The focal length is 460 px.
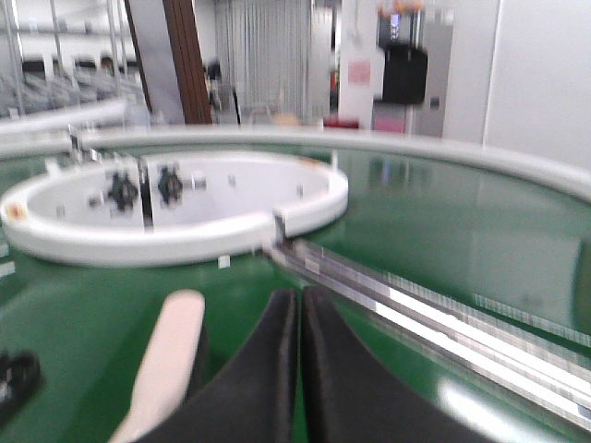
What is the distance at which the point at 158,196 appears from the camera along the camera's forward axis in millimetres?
1119

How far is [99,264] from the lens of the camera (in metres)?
0.62

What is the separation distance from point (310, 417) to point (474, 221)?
30.89 inches

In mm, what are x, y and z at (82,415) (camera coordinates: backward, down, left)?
(-362, 164, 168)

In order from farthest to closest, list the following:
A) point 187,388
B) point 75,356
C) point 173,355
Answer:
point 75,356
point 173,355
point 187,388

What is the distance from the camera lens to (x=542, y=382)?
40.2 centimetres

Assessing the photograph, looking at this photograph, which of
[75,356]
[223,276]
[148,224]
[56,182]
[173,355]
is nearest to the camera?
[173,355]

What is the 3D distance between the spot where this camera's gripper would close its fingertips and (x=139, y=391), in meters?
0.23

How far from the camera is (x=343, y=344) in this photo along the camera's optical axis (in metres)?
0.09

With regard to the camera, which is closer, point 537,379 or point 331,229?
point 537,379

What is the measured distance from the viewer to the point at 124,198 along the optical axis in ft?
3.41

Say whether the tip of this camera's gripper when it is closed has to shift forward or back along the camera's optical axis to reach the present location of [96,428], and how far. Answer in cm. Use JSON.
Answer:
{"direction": "forward", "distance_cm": 22.9}

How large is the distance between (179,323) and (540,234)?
2.033 feet

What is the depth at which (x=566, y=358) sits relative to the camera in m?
0.44

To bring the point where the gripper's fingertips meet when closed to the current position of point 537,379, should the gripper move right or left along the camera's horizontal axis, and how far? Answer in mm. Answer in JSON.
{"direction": "right", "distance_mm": 212}

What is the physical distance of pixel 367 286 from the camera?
57.7 centimetres

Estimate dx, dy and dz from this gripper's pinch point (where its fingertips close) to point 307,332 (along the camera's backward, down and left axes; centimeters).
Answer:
(2.4, -0.3, -0.2)

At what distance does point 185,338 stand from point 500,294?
15.27 inches

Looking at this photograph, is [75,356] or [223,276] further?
[223,276]

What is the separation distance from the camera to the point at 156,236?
62.6 cm

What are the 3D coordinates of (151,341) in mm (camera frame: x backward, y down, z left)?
(-369, 109, 116)

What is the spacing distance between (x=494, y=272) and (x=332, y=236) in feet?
0.81

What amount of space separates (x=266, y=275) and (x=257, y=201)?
22.23 inches

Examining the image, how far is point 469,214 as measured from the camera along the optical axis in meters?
0.86

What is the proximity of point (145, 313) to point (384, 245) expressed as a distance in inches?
14.56

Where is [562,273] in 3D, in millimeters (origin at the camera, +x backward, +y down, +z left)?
(-614, 89, -354)

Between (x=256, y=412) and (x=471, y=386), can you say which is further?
(x=471, y=386)
